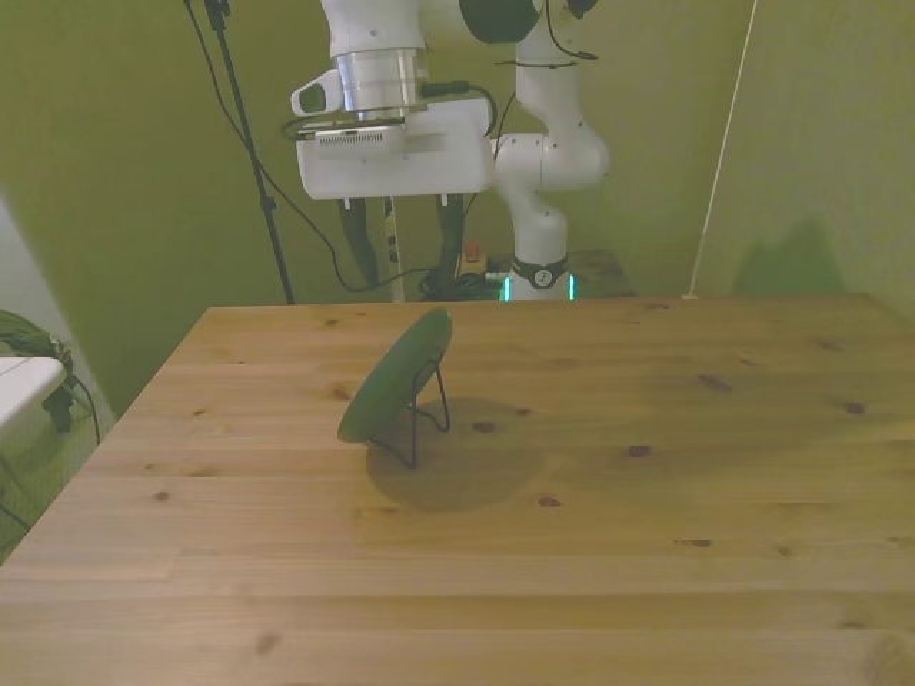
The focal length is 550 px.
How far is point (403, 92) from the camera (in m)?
0.484
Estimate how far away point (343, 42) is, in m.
0.469
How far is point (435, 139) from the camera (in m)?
0.502
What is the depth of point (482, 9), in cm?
49.0
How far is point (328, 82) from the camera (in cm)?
49.4
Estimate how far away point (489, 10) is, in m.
0.488
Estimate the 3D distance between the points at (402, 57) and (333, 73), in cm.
6.4
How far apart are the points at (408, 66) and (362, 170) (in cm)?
10.6
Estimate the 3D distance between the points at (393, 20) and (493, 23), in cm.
9.4
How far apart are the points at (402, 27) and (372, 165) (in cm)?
12.0
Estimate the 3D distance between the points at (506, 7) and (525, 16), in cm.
2.2
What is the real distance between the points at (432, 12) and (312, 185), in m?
0.198
